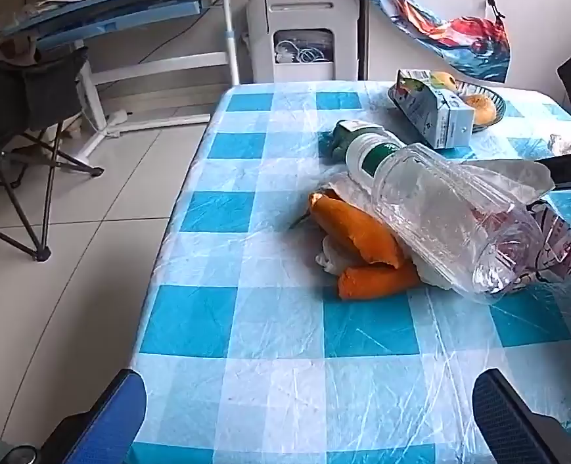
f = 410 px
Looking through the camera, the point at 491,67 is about 113.9 cm away.
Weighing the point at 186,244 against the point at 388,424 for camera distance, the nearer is the point at 388,424.
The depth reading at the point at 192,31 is 137.9 cm.
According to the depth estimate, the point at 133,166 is 128.9 cm from the camera.
